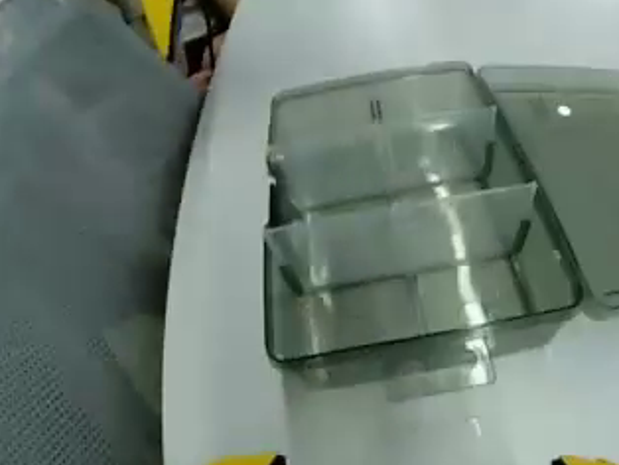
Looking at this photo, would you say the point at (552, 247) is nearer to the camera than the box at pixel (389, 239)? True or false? true
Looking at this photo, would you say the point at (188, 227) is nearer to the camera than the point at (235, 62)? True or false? true
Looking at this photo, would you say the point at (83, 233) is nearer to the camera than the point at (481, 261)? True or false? false
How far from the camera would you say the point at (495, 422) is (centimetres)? ~14.5 cm
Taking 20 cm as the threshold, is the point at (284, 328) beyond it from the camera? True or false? false
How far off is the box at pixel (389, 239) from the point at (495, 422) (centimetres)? ~9.0 cm
